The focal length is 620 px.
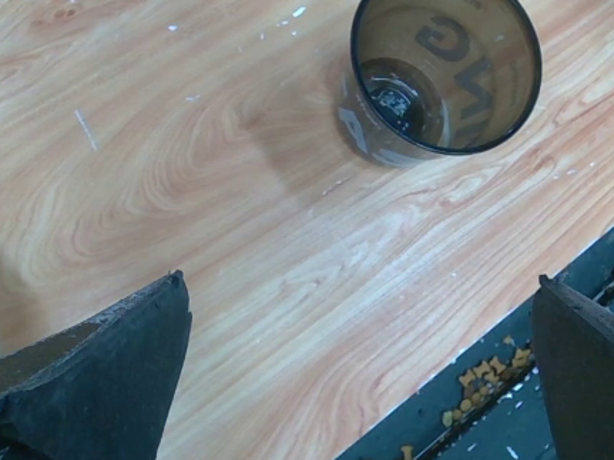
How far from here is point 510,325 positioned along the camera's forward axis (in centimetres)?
36.7

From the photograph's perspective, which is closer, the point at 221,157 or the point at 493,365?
the point at 221,157

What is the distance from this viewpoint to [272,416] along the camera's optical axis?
320 millimetres

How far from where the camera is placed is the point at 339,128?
34.5 cm

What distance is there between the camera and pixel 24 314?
0.31 metres

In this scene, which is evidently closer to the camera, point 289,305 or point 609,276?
point 289,305

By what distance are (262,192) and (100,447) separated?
23.7 cm

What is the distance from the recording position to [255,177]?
333 mm

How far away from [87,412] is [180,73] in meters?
0.26

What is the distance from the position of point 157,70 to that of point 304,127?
82 mm

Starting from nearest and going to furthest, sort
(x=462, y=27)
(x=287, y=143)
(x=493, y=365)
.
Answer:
(x=462, y=27)
(x=287, y=143)
(x=493, y=365)

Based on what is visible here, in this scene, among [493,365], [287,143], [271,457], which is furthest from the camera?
[493,365]

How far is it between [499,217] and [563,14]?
14.4 centimetres

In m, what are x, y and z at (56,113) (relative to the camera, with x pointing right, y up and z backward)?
(-0.125, 0.059, -0.319)

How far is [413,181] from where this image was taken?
349 millimetres

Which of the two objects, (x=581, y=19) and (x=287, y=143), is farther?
(x=581, y=19)

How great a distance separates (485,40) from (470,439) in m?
0.21

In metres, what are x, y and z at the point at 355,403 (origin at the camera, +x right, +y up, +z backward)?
(0.026, -0.092, -0.328)

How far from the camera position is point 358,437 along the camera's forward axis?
0.33 metres

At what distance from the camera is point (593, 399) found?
0.348 ft

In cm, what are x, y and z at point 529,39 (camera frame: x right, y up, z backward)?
(10.0, 8.6, -26.6)

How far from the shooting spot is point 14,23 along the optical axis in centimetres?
32.1

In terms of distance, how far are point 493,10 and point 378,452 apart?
241 mm
